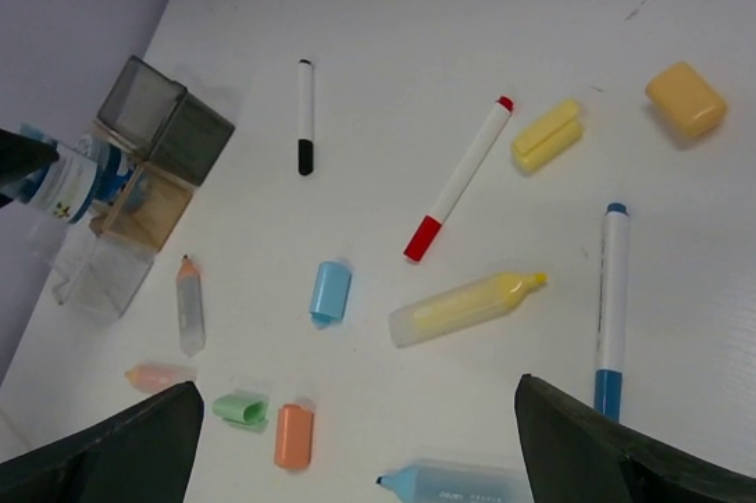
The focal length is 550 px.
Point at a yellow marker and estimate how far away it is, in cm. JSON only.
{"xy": [557, 129], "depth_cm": 32.1}
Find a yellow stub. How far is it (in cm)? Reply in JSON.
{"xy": [687, 100], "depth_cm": 27.7}
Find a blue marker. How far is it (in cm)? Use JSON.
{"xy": [616, 223], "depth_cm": 29.3}
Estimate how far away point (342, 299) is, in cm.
39.4
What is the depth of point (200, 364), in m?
0.477
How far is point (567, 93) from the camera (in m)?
0.339
